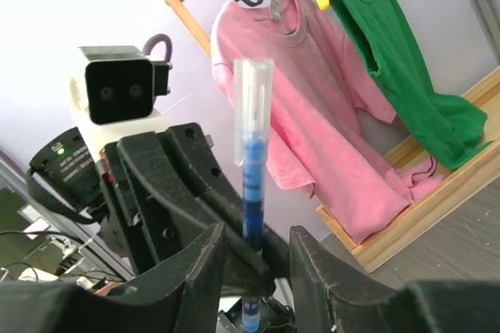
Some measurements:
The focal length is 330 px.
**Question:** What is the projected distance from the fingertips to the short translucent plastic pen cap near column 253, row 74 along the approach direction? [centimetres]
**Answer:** 2.4 centimetres

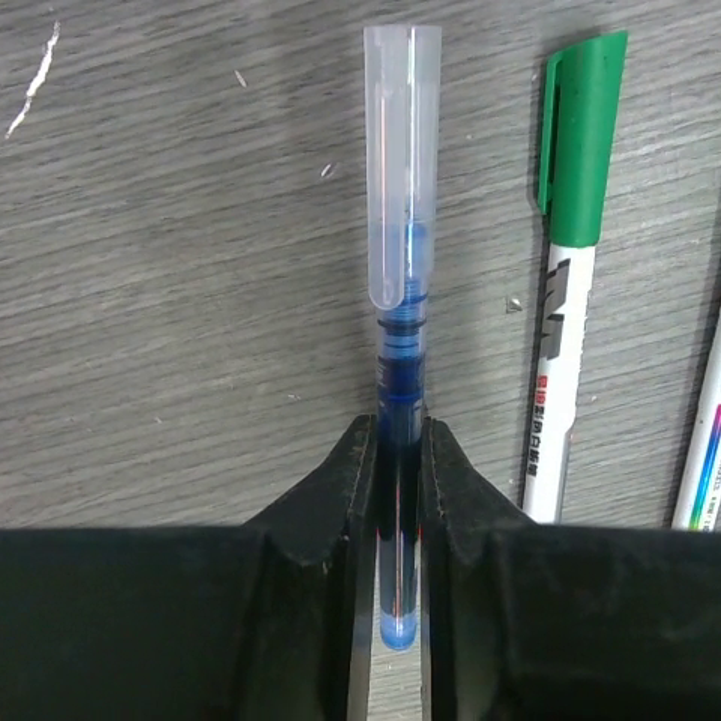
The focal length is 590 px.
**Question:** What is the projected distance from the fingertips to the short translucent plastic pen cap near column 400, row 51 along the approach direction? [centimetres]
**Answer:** 1.4 centimetres

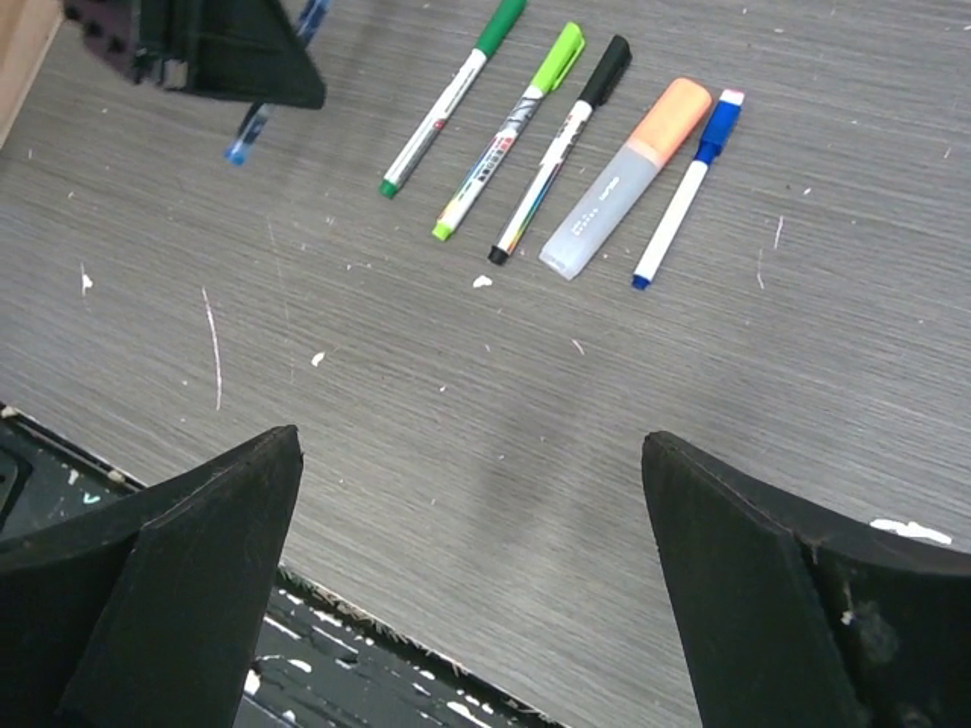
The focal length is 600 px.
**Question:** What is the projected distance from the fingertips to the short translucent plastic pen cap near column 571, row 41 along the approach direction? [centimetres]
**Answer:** 26.8 centimetres

